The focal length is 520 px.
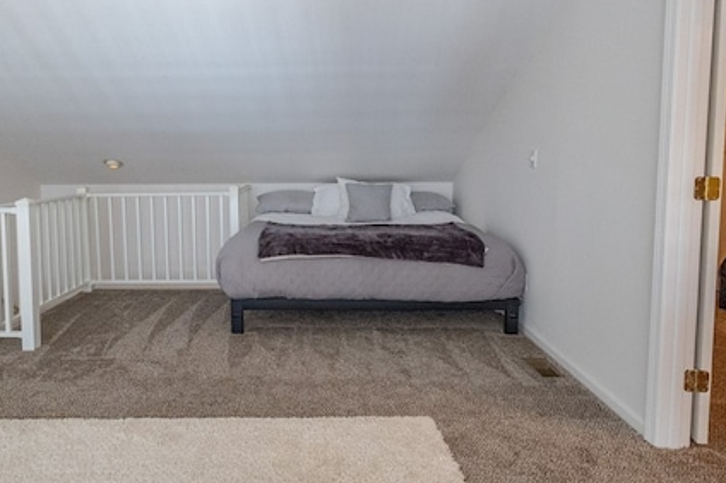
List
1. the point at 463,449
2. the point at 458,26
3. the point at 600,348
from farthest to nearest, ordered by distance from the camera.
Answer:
1. the point at 458,26
2. the point at 600,348
3. the point at 463,449

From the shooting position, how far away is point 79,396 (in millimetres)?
2186

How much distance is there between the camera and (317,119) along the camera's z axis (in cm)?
360

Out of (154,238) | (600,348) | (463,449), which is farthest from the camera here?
(154,238)

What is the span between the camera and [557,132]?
2.66 m

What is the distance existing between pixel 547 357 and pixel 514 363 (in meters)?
0.22

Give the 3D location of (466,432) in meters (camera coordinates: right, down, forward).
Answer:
(0.37, 0.69, 2.02)

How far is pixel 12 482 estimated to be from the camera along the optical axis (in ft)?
5.17

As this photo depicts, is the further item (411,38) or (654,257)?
(411,38)

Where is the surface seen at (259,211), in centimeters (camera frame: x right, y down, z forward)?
(-86, -25, 423)

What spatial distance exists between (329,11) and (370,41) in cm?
33

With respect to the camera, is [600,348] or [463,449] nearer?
[463,449]

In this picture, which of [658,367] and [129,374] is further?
[129,374]

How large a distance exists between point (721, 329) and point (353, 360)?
7.39 ft

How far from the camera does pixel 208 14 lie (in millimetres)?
2606

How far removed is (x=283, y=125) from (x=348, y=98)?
557 mm

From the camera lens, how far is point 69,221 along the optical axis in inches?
152

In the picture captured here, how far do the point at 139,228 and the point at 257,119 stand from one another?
1682 mm

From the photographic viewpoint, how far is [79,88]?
310 cm

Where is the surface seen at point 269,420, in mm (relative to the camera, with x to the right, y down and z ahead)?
(-365, 682, 2031)

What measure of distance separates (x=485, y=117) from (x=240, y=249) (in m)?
1.94

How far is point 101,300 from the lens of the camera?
378 centimetres

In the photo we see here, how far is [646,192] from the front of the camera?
6.51 ft
